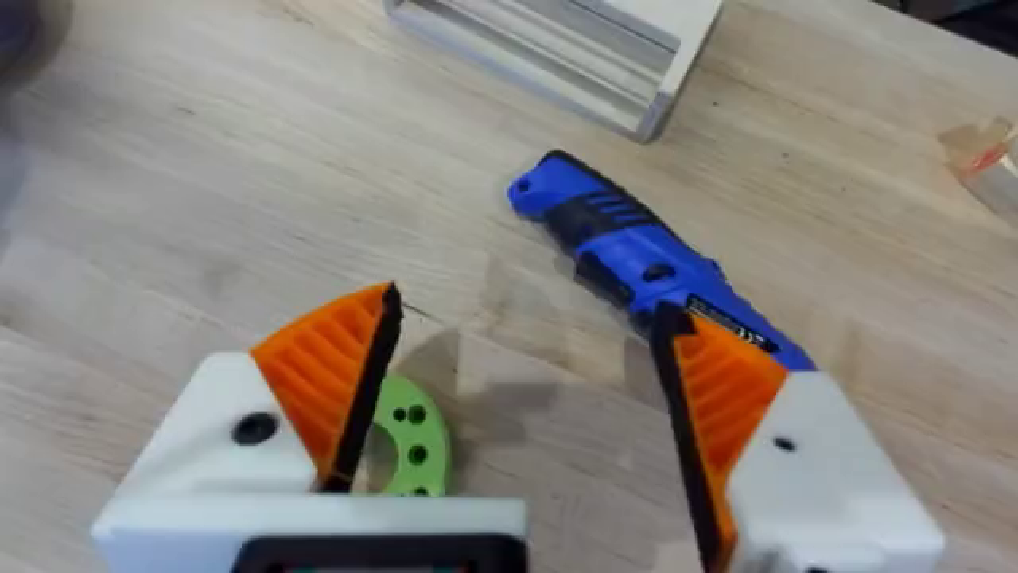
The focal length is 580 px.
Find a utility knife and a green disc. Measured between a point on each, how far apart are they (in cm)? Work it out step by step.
Utility knife: pixel (638, 253), depth ≈ 29.7 cm
Green disc: pixel (404, 446), depth ≈ 28.2 cm
Difference across the image ≈ 15.0 cm
Depth difference = 29.7 - 28.2 = 1.5 cm
Straight-line distance = sqrt(difference across the image^2 + depth difference^2) = sqrt(15.0^2 + 1.5^2) = 15.1 cm
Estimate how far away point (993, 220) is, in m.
0.36
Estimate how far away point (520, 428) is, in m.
0.31
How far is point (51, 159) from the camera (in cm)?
32.5
